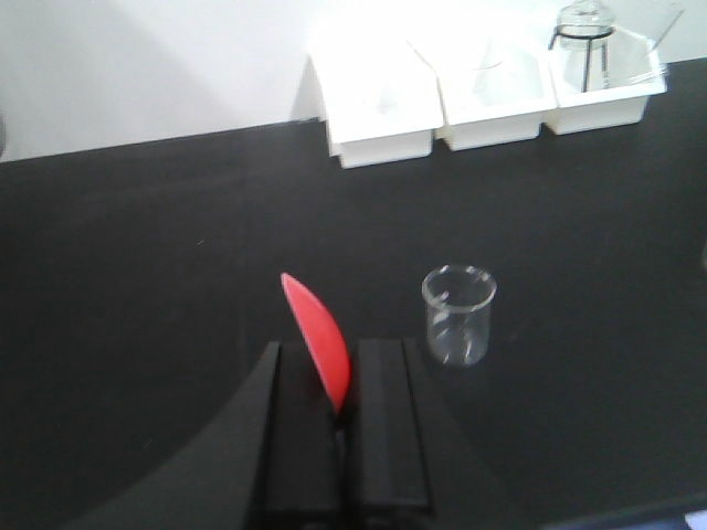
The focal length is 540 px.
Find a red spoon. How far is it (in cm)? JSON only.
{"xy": [320, 330], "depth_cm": 10.6}
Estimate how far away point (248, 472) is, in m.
0.075
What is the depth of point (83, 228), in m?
0.712
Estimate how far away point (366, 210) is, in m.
0.678
